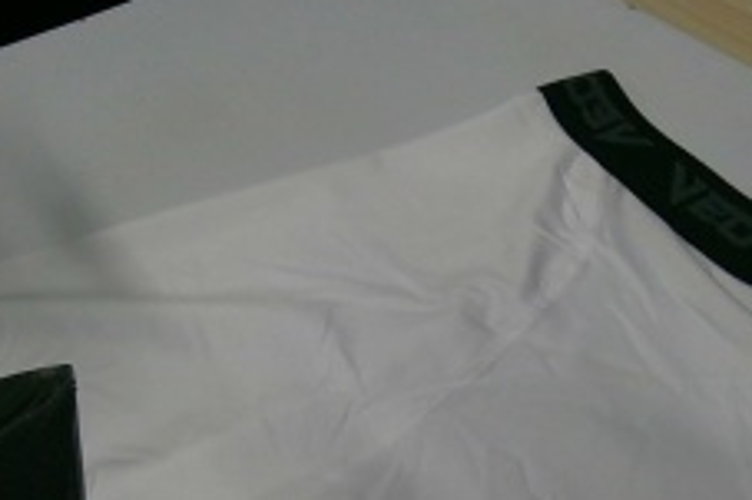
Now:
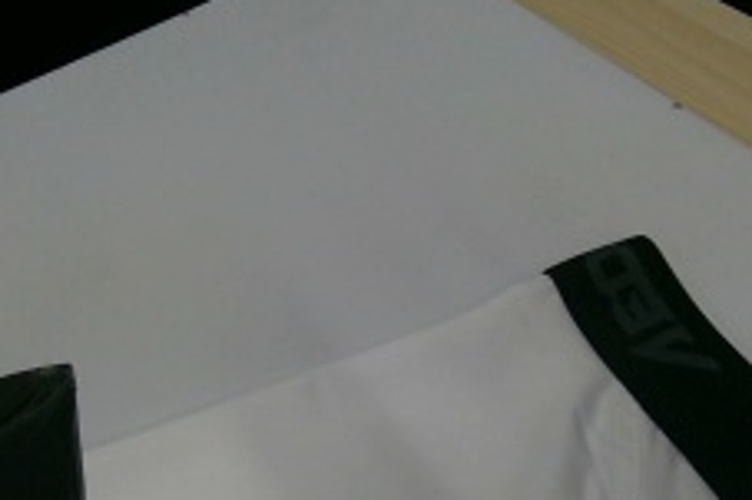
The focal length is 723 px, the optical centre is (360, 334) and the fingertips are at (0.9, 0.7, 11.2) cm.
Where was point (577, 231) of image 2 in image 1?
[558, 73]
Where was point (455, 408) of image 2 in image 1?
[474, 166]
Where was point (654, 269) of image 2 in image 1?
[611, 91]
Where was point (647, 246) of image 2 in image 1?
[607, 77]
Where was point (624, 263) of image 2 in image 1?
[591, 86]
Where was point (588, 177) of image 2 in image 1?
[566, 43]
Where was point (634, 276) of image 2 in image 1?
[597, 94]
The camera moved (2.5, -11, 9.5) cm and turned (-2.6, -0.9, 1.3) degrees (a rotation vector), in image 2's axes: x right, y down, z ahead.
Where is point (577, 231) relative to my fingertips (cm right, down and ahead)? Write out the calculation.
In image 1: (558, 73)
Lens distortion: small
With the camera's turn undone = (558, 73) rotated by (2.6, 0.9, -1.3) degrees = (567, 29)
Parallax in y = 29 − 231 = -202 px
Pixels from centre = 29 − 334 = -305 px
Depth = (focal length × move down − pixels from centre × move ahead) / parallax = (723 × (-11) − (-305) × 9.5) / (-202) = (-7953 − (-2897.5)) / (-202) = -5055.5 / (-202) = 25.0 cm
Right of the camera = (x − centre x) × depth / focal length = (577 − 360) × 25.0 / 723 = 7.5 cm
Down from the camera = (y − centre y) × depth / focal length = (231 − 334) × 25.0 / 723 = -3.6 cm
From the fingertips = (right, down, depth) − fingertips = (7.5, -3.6, 25.0) − (0.9, 0.7, 11.2) = (6.6, -4.3, 13.8) cm
Is that point where the fingertips would close? no
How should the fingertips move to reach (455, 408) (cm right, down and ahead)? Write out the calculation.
In image 1: (474, 166)
Lens distortion: small
With the camera's turn undone = (474, 166) rotated by (2.6, 0.9, -1.3) degrees = (483, 128)
Parallax in y = 128 − 408 = -280 px
Pixels from centre = 128 − 334 = -206 px
Depth = (focal length × move down − pixels from centre × move ahead) / parallax = (723 × (-11) − (-206) × 9.5) / (-280) = (-7953 − (-1957)) / (-280) = -5996 / (-280) = 21.4 cm
Right of the camera = (x − centre x) × depth / focal length = (455 − 360) × 21.4 / 723 = 2.8 cm
Down from the camera = (y − centre y) × depth / focal length = (408 − 334) × 21.4 / 723 = 2.2 cm
From the fingertips = (right, down, depth) − fingertips = (2.8, 2.2, 21.4) − (0.9, 0.7, 11.2) = (1.9, 1.5, 10.2) cm
Is that point where the fingertips would close? no
